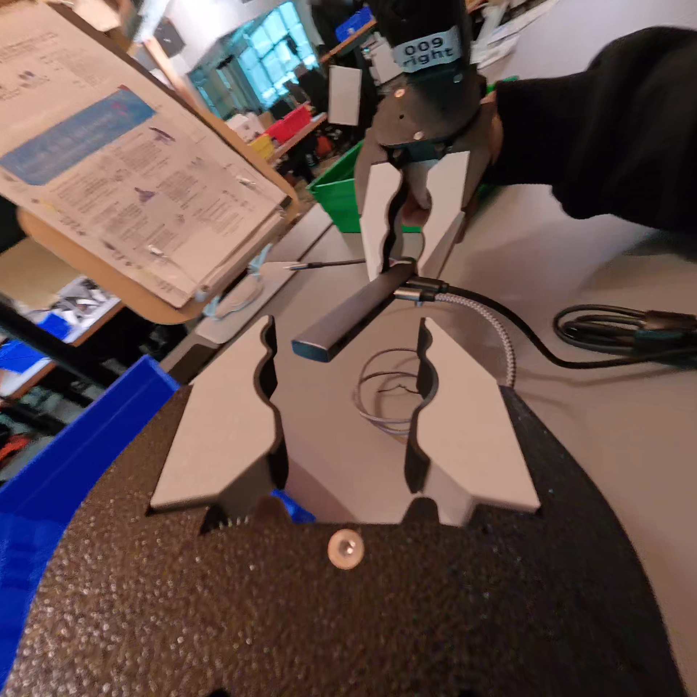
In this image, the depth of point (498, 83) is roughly 22cm.
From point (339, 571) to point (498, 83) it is 32cm.
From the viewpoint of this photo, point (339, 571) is 5cm away.
